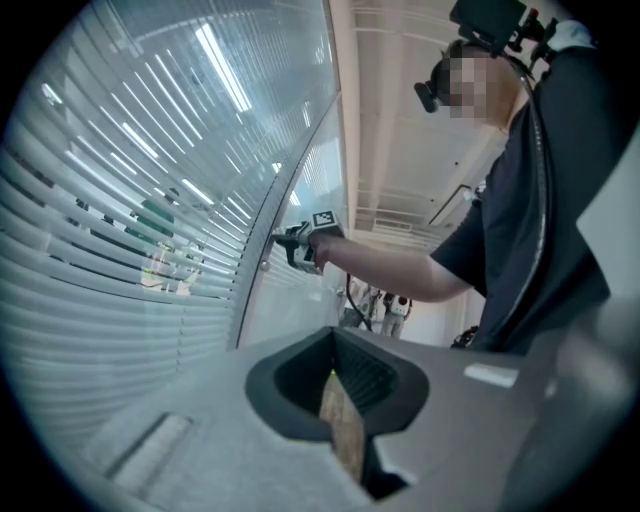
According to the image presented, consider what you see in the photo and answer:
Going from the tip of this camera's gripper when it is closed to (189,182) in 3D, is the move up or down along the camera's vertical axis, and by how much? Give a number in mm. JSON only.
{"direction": "up", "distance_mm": 177}

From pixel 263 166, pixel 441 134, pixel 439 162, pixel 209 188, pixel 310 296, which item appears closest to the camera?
pixel 209 188

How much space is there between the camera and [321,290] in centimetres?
137.5

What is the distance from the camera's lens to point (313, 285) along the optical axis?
110.1cm

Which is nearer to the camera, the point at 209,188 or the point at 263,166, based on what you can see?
the point at 209,188

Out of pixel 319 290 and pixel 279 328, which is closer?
pixel 279 328

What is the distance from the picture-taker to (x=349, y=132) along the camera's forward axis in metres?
1.298

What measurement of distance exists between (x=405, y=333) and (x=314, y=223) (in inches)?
148.11

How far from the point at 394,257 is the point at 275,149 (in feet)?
1.527

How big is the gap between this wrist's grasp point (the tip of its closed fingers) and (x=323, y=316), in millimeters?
1690

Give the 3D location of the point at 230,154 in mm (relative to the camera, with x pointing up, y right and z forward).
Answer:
(217, -205, 267)

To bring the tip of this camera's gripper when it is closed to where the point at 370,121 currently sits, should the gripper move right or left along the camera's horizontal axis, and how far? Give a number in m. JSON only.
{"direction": "right", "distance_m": 0.734}

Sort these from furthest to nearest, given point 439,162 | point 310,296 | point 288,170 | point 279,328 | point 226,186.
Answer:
1. point 439,162
2. point 310,296
3. point 279,328
4. point 288,170
5. point 226,186

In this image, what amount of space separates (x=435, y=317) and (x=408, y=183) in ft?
10.408

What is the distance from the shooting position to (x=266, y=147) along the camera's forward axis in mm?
372

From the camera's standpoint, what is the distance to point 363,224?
4.143 m

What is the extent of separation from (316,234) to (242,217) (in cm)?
19.3

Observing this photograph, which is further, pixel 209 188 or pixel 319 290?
pixel 319 290

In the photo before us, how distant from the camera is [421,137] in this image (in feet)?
5.950

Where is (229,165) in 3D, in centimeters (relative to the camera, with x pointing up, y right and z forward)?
(19.3, -20.7, 27.5)

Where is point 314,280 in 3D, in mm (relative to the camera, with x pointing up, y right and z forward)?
(-204, -66, 1102)

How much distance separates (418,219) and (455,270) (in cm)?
416.5

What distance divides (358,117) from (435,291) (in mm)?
2528

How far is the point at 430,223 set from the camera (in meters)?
2.769

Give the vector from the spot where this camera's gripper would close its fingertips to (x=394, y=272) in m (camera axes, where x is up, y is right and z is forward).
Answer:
(0.012, 0.141, 0.189)

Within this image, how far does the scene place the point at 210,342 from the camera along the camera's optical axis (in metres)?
0.276

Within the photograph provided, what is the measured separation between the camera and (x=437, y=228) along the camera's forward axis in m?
3.372
